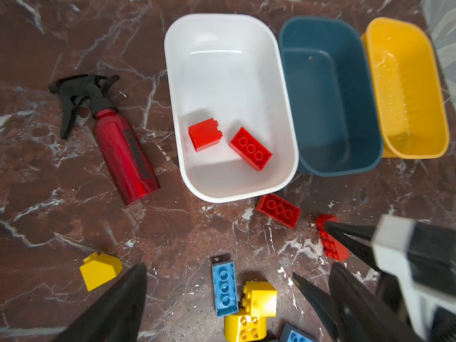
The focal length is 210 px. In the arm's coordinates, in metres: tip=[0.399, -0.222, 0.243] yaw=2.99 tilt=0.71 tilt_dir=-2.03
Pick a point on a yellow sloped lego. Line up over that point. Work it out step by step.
Yellow sloped lego: at (102, 267)
Going straight down, the gripper lands at: (196, 225)
Error right in the picture ~ -0.111 m
Error up in the picture ~ -0.038 m
Picture right, in the arm's axes = (cos(yaw), sin(yaw)) = (cos(2.99), sin(2.99)) = (-0.989, 0.151)
Picture up, in the arm's axes = (-sin(yaw), cos(yaw)) = (-0.151, -0.989)
Move = error right * picture right + error up * picture up = -0.111 * (-0.989, 0.151) + (-0.038) * (-0.151, -0.989) = (0.116, 0.021) m
Target = tip + move = (0.399, -0.222) + (0.116, 0.021) = (0.515, -0.201) m
Distance to move = sqrt(0.116**2 + 0.021**2) = 0.118 m
Lined up to begin with (within 0.02 m)? 0.118 >= 0.02, so no
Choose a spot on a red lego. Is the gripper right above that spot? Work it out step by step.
Red lego: at (243, 143)
Going straight down, the gripper lands at: (196, 225)
Error right in the picture ~ 0.067 m
Error up in the picture ~ 0.115 m
Picture right, in the arm's axes = (cos(yaw), sin(yaw)) = (cos(2.99), sin(2.99)) = (-0.989, 0.151)
Picture up, in the arm's axes = (-sin(yaw), cos(yaw)) = (-0.151, -0.989)
Move = error right * picture right + error up * picture up = 0.067 * (-0.989, 0.151) + 0.115 * (-0.151, -0.989) = (-0.084, -0.104) m
Target = tip + move = (0.399, -0.222) + (-0.084, -0.104) = (0.315, -0.326) m
Distance to move = sqrt((-0.084)**2 + (-0.104)**2) = 0.134 m
Lined up (within 0.02 m)? 0.134 >= 0.02, so no
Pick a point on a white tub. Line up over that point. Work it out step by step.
White tub: at (223, 56)
Going straight down, the gripper lands at: (196, 225)
Error right in the picture ~ 0.035 m
Error up in the picture ~ 0.259 m
Picture right, in the arm's axes = (cos(yaw), sin(yaw)) = (cos(2.99), sin(2.99)) = (-0.989, 0.151)
Picture up, in the arm's axes = (-sin(yaw), cos(yaw)) = (-0.151, -0.989)
Move = error right * picture right + error up * picture up = 0.035 * (-0.989, 0.151) + 0.259 * (-0.151, -0.989) = (-0.074, -0.251) m
Target = tip + move = (0.399, -0.222) + (-0.074, -0.251) = (0.325, -0.473) m
Distance to move = sqrt((-0.074)**2 + (-0.251)**2) = 0.262 m
Lined up to begin with (within 0.02 m)? 0.262 >= 0.02, so no
